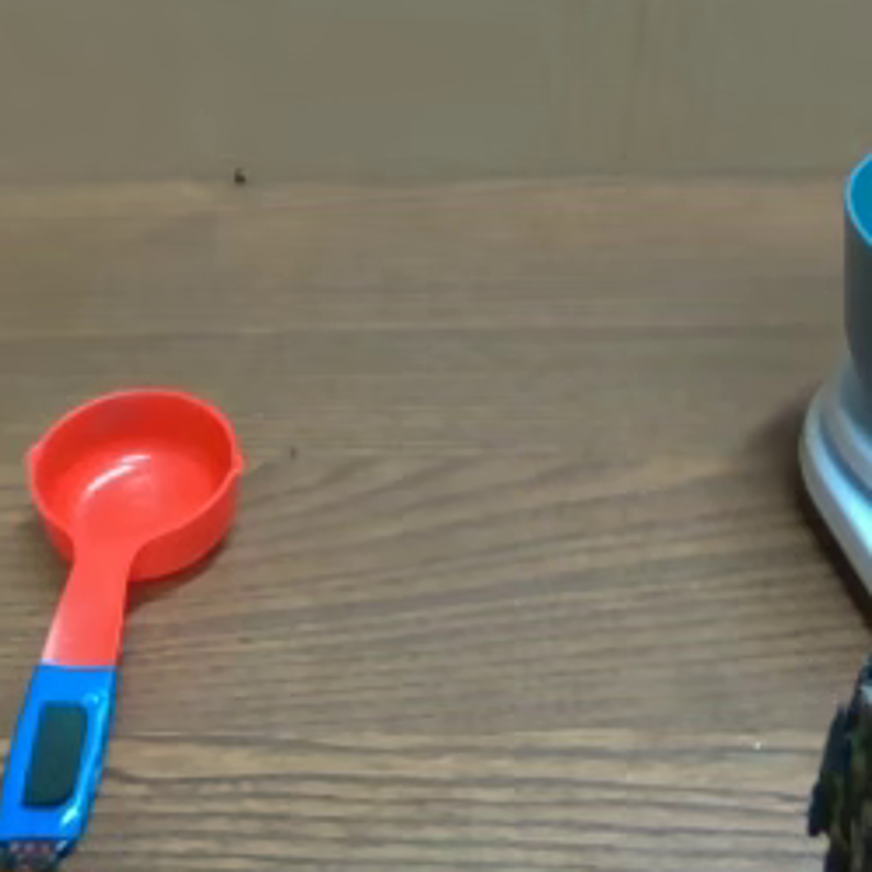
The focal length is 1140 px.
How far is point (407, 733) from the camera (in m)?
0.296
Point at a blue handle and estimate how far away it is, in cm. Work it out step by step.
Location: (54, 768)
Opposite edges: (8, 755), (95, 782)
Size in the image = sqrt((95 - 8)^2 + (782 - 755)^2) = 91 px
Real size: about 2.3 cm
Depth = focal length * real size / size in the image = 1140 * 2.3 / 91 = 28.8 cm
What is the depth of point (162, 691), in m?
0.310
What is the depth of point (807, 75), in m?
0.585
